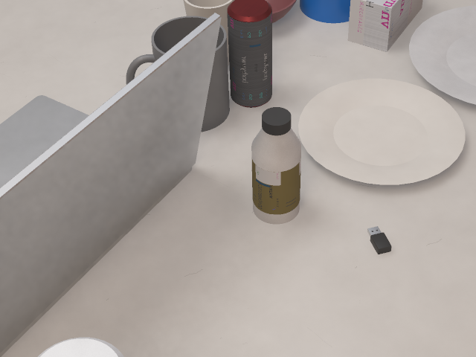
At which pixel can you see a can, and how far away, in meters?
(250, 51), 1.043 meters

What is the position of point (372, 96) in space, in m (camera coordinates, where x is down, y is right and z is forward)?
(-0.103, 0.170, 1.102)

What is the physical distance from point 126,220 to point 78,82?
0.977ft

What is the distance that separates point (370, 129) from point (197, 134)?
22.4 cm

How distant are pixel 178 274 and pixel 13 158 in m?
0.266

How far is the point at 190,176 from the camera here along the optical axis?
3.335ft

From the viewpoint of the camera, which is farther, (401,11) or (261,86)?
(401,11)

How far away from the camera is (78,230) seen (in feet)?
2.742

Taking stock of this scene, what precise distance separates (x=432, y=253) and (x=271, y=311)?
185 mm

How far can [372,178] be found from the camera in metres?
0.987

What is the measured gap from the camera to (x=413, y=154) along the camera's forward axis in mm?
1028

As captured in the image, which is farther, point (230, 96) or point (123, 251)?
point (230, 96)

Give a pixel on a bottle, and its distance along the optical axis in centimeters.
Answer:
(276,168), 90.0 centimeters

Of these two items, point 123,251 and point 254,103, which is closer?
point 123,251

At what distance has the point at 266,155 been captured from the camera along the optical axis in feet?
2.937

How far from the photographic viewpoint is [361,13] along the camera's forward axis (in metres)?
1.166

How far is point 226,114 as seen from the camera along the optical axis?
1088 mm

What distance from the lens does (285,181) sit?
91.4cm

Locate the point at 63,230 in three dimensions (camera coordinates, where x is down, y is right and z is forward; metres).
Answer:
(0.048, -0.160, 0.806)
